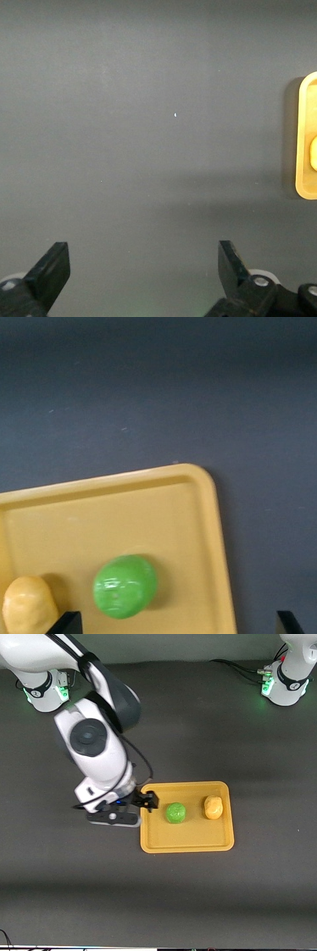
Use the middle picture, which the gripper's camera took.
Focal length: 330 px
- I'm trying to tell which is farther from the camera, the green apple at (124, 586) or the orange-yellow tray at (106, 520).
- The orange-yellow tray
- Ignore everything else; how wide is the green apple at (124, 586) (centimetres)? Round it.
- 8 cm
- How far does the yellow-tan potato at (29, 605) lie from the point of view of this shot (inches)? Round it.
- 16 in
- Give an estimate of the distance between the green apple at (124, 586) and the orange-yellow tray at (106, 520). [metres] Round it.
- 0.10 m
